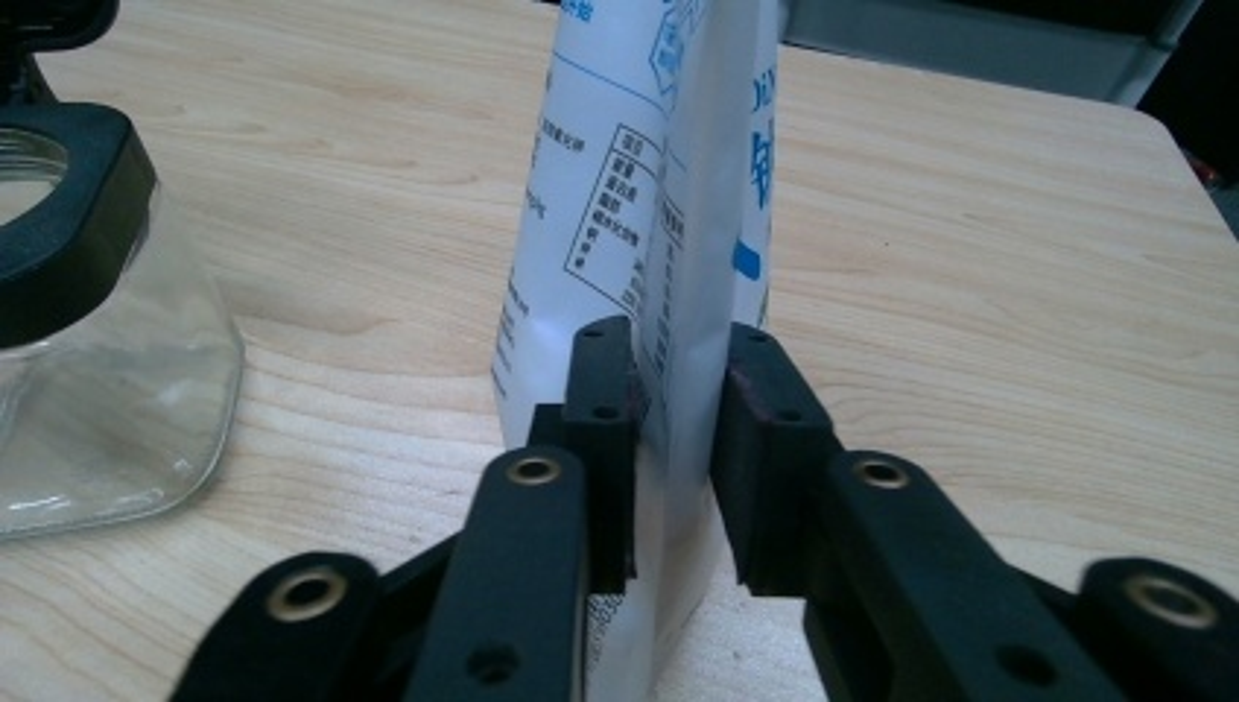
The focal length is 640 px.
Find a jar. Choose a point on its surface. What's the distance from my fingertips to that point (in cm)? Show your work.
Where the fingertips would meet: pixel (668, 388), depth ~ 11.2 cm
Jar: pixel (118, 331), depth ~ 21.4 cm
Ahead = object depth - fingertip depth = 21.4 - 11.2 = 10.2 cm
Right of the fingertips ~ -17.8 cm
Down from the fingertips ~ -1.3 cm
Total distance = sqrt(ahead**2 + right**2 + down**2) = sqrt(10.2**2 + (-17.8)**2 + (-1.3)**2) = 20.6 cm
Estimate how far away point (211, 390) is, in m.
0.199
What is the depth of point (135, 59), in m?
0.360
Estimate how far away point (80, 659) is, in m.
0.144
